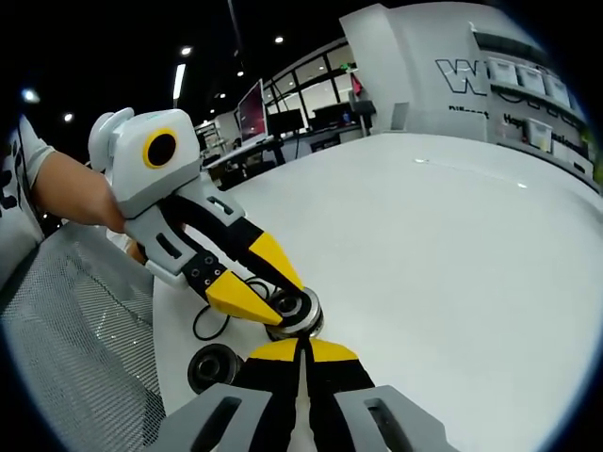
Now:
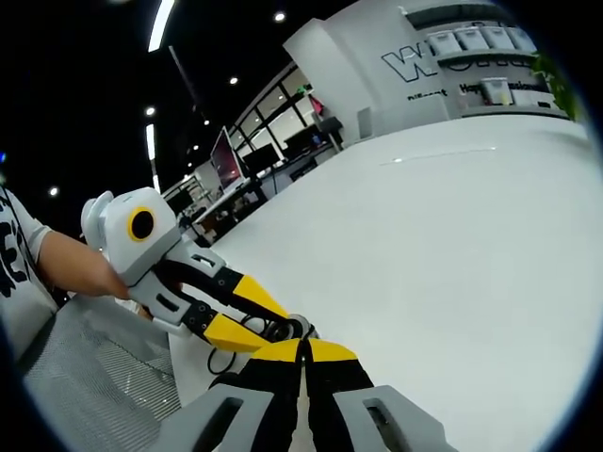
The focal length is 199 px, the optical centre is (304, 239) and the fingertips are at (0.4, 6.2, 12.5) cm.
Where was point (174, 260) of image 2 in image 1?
[187, 198]
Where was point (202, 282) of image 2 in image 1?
[213, 230]
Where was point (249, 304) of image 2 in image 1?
[264, 266]
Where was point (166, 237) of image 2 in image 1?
[184, 170]
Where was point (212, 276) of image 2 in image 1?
[228, 225]
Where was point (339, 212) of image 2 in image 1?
[362, 194]
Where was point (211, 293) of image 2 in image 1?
[220, 244]
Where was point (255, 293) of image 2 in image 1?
[273, 254]
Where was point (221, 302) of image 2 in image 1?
[229, 256]
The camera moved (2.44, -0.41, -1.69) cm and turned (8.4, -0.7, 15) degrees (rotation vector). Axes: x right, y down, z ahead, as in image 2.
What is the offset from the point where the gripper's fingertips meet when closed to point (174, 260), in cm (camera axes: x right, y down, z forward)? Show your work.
In image 1: (187, 198)
Lens distortion: too large to triangulate
Depth ≈ 14.5 cm
Right of the camera ≈ -11.1 cm
Down from the camera ≈ 1.8 cm
From the fingertips = (right, down, depth) − fingertips = (-11.1, 1.8, 14.5) − (0.4, 6.2, 12.5) = (-11.5, -4.4, 2.0) cm
Would the fingertips close on that exact spot? no
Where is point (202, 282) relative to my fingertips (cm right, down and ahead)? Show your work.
In image 1: (213, 230)
Lens distortion: too large to triangulate
Depth ≈ 15.2 cm
Right of the camera ≈ -8.7 cm
Down from the camera ≈ 3.7 cm
From the fingertips = (right, down, depth) − fingertips = (-8.7, 3.7, 15.2) − (0.4, 6.2, 12.5) = (-9.1, -2.5, 2.7) cm
Would the fingertips close on that exact spot? no
